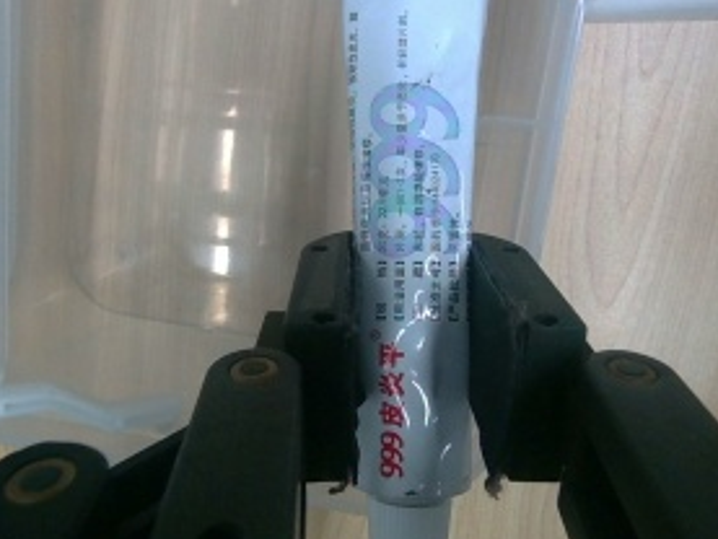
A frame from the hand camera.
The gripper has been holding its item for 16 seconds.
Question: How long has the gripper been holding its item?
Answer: 16 seconds

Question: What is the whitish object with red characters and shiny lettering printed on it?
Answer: An ointment tube

Question: Camera-to-spot at column 169, row 3 range?
Answer: 22.5 centimeters.

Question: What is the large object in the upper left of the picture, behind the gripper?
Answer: It is a clear plastic container.

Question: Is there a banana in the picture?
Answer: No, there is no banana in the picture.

